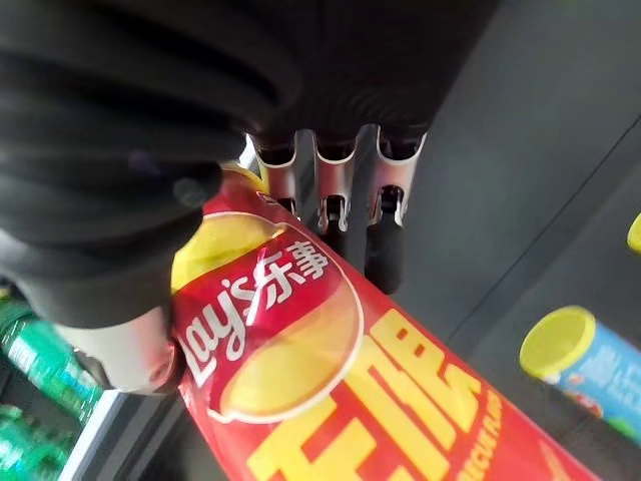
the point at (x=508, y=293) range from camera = 0.435 m
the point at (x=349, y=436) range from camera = 0.068 m
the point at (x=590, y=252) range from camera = 0.403 m
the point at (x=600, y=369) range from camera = 0.253 m
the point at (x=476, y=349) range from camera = 0.457 m
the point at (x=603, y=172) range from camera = 0.388 m
